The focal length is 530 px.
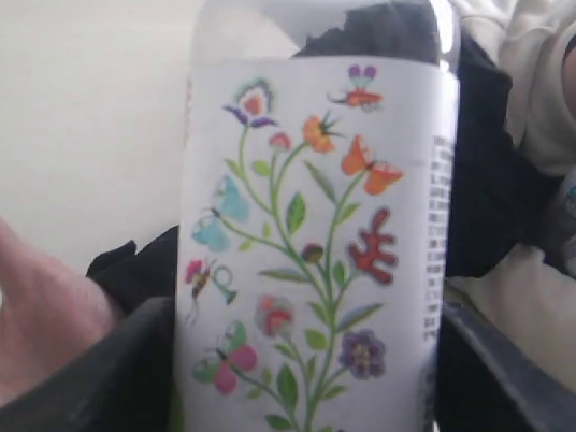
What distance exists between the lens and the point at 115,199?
16.22 inches

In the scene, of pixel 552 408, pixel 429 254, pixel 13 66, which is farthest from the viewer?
pixel 13 66

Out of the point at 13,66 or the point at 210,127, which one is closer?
the point at 210,127

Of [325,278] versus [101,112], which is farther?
[101,112]

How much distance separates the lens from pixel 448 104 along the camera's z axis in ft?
0.325

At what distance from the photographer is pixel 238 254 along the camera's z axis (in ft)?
0.307

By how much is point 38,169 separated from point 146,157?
88 mm

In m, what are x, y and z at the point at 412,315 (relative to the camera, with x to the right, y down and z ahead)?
(0.022, 0.018, 0.094)

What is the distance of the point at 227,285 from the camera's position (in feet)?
0.307

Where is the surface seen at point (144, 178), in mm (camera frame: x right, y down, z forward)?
(-119, -31, 442)

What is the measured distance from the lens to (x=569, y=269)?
49.4cm

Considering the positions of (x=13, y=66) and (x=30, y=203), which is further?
(x=13, y=66)

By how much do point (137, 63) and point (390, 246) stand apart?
1.680 ft

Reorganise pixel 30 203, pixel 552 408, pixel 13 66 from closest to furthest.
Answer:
pixel 552 408 < pixel 30 203 < pixel 13 66

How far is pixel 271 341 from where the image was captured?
3.59 inches

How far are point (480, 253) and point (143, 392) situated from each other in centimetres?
44.3

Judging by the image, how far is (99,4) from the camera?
0.586 m

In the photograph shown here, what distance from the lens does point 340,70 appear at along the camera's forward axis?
0.091 metres

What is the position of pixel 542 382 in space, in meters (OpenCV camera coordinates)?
(0.040, 0.026, 0.084)

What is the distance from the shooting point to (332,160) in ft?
0.298

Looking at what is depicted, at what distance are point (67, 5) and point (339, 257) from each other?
0.570m

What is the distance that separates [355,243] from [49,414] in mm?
52

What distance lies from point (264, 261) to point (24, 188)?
34.4 cm
